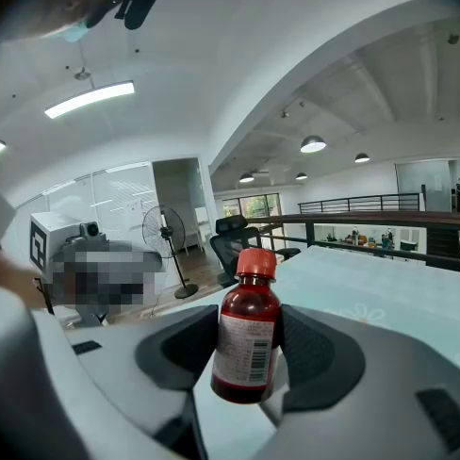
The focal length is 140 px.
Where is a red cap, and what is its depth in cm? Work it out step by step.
Location: (256, 264)
Opposite edges: (239, 259), (275, 264)
Span in pixels = √((275 − 239)² + (264 − 259)²) = 36 px
Real span ≈ 2.8 cm
Distance from the camera = focal length × real span ÷ span in pixels = 140 × 2.8 ÷ 36 = 10.9 cm
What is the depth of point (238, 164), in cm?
548.4
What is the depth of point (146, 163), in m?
2.110
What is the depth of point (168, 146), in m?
2.238
